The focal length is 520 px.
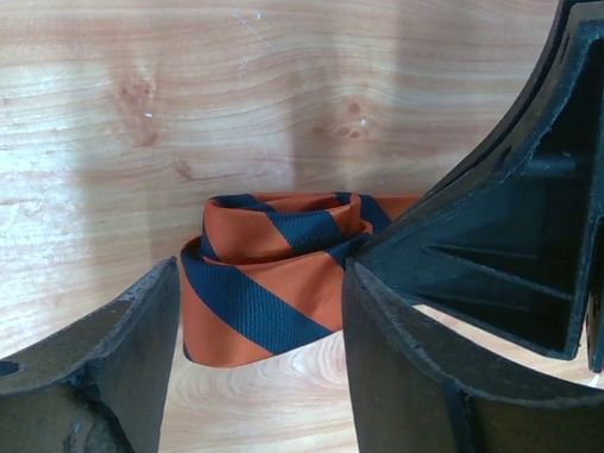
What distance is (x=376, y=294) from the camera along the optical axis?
116 millimetres

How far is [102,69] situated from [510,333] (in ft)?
0.562

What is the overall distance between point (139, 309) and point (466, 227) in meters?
0.108

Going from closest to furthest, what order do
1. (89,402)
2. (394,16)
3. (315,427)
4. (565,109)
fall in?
(89,402), (565,109), (394,16), (315,427)

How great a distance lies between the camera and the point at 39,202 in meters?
0.188

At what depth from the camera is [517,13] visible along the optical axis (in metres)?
0.246

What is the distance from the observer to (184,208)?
8.18 inches

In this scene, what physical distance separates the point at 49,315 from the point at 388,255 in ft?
0.436

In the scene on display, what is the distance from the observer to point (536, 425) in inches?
1.89

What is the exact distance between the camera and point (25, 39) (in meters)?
0.177

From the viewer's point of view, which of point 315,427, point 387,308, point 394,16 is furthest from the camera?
point 315,427

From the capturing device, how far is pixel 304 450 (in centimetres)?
24.8

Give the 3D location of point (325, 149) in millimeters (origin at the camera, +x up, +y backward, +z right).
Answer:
(34, -225, 10)

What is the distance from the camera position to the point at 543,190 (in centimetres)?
14.8

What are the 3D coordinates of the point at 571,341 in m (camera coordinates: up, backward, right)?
(-0.034, -0.156, 0.079)

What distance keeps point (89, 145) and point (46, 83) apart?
0.088 feet

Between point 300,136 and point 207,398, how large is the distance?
0.122 metres

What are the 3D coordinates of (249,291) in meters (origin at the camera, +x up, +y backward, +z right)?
(-0.023, -0.178, -0.019)

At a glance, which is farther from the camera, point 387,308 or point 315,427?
point 315,427

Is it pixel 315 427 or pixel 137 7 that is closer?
pixel 137 7

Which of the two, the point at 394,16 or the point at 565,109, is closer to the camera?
the point at 565,109

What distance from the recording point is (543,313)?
0.171 m

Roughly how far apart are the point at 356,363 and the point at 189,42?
14.1 cm
